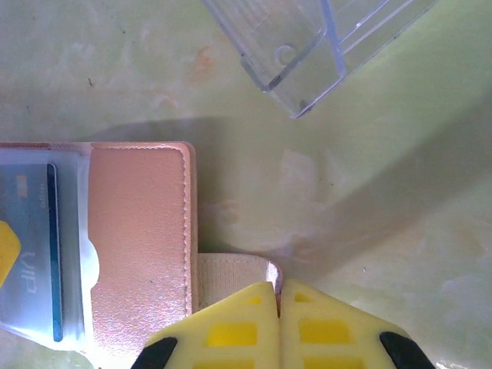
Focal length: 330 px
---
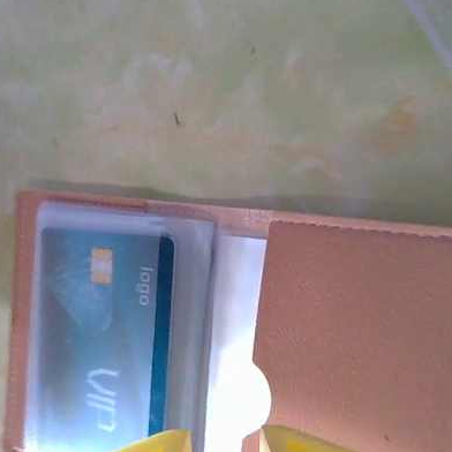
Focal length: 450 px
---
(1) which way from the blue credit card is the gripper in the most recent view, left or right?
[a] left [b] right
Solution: [b]
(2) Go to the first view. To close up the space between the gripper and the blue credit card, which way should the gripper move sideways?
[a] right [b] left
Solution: [b]
